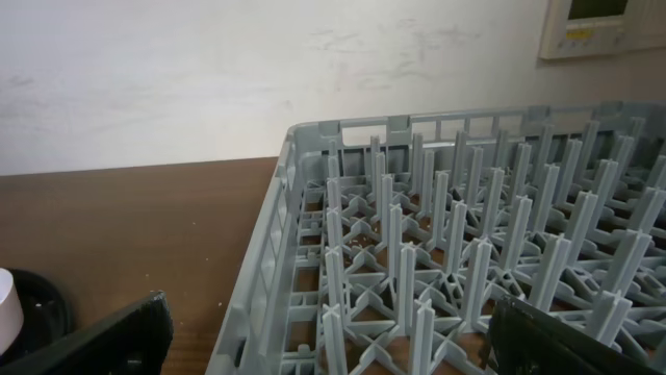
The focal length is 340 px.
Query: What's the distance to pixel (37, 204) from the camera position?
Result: 55 centimetres
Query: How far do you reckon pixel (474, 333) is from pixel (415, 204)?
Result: 19 centimetres
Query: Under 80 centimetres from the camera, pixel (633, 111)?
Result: Yes
